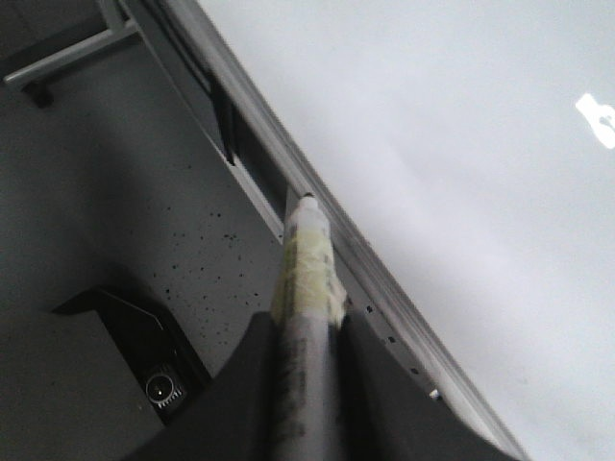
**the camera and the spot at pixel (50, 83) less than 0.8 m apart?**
No

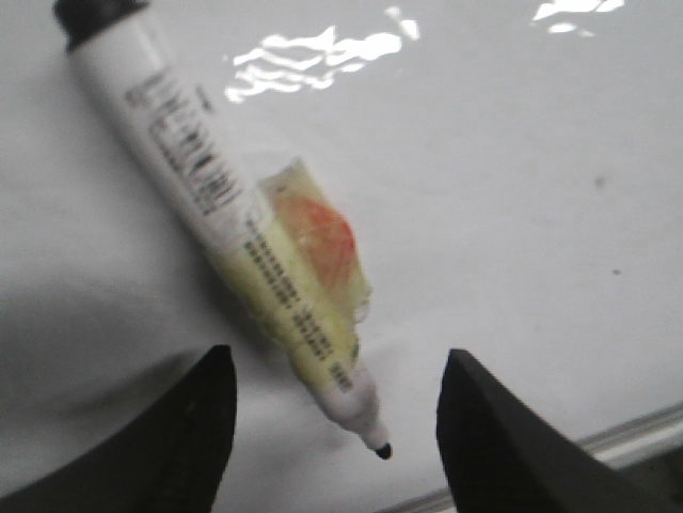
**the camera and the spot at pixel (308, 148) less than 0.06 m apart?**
No

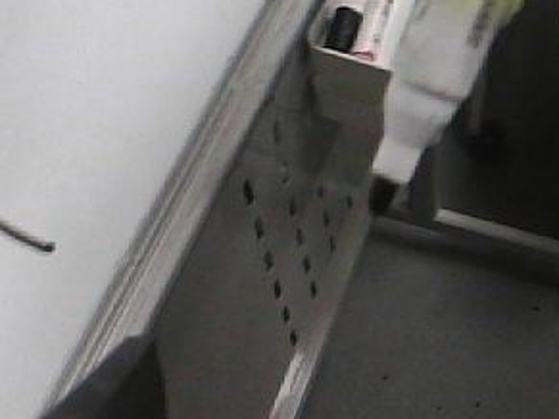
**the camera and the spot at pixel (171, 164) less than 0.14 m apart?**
No

